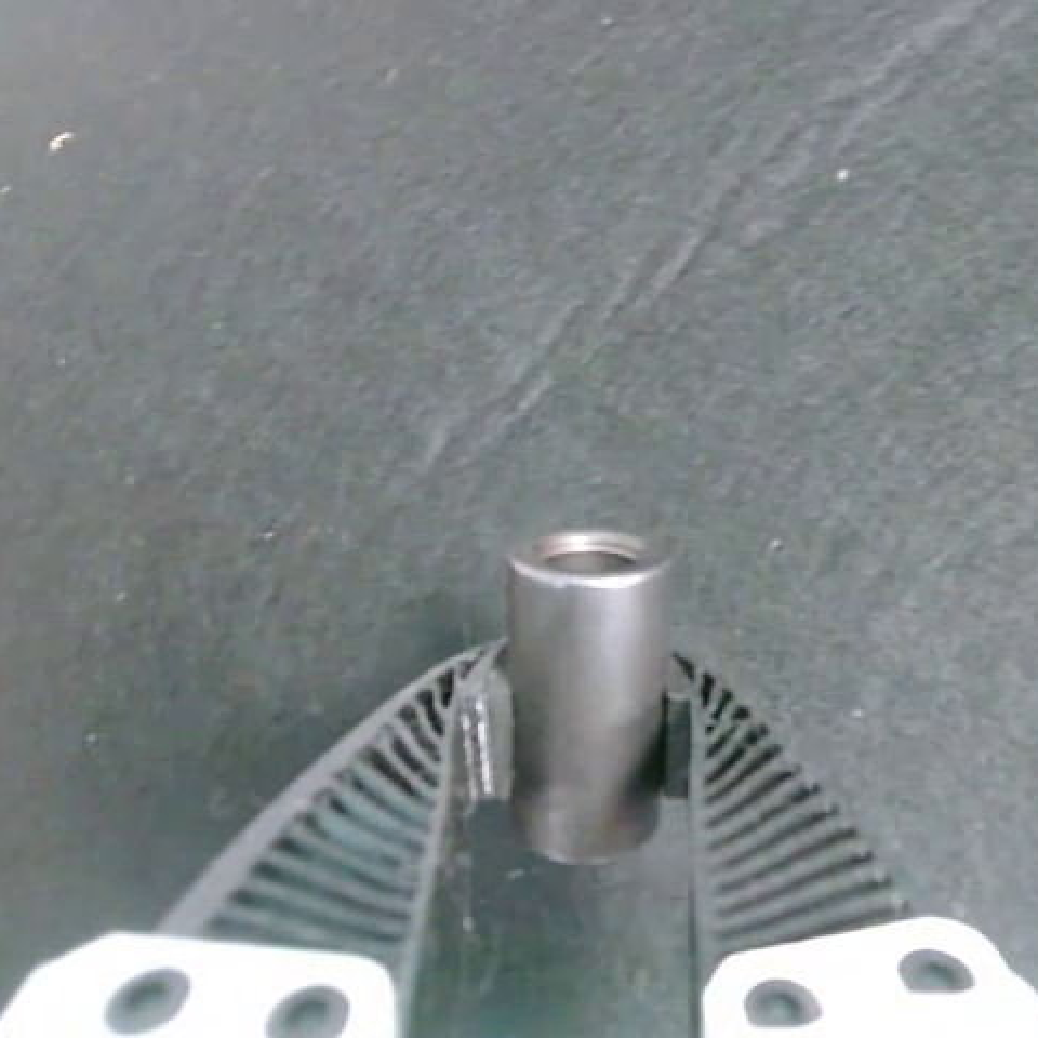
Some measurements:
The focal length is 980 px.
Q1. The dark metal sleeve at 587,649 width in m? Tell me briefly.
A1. Around 0.018 metres, I'd say.

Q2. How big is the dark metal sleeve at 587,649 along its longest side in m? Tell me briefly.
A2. Estimated 0.042 metres.

